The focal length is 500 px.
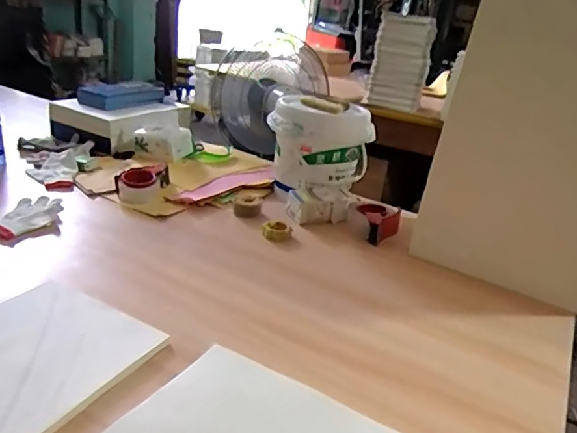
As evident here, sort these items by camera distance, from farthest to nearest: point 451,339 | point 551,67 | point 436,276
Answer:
point 436,276, point 551,67, point 451,339

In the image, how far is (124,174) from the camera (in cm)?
122.4

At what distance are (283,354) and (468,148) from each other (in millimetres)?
594

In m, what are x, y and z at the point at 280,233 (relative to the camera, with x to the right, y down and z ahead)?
(-0.018, 0.038, 1.121)

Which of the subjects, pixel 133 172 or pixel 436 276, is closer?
pixel 436 276

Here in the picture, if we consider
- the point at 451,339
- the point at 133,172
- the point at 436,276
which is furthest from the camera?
the point at 133,172

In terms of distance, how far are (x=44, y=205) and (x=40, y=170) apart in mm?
252

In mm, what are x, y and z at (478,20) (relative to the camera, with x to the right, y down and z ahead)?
(363, -373, 970)

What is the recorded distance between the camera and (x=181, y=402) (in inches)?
18.40

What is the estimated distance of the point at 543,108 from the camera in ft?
3.249

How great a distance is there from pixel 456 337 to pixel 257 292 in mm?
363

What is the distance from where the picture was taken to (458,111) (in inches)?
40.81

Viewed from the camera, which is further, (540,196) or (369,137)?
(369,137)

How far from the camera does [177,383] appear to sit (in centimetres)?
49.6

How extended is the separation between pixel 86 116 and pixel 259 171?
0.553 metres

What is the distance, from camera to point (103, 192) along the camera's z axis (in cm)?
122.2

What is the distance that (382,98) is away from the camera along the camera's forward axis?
2.636 metres

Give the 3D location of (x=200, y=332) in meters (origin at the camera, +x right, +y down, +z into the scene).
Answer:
(-0.143, 0.188, 0.796)

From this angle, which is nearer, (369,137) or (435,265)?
(435,265)

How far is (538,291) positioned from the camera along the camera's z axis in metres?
1.037

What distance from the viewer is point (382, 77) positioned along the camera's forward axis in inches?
102.21

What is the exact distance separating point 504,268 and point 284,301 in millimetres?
508

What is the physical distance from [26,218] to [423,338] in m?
0.827
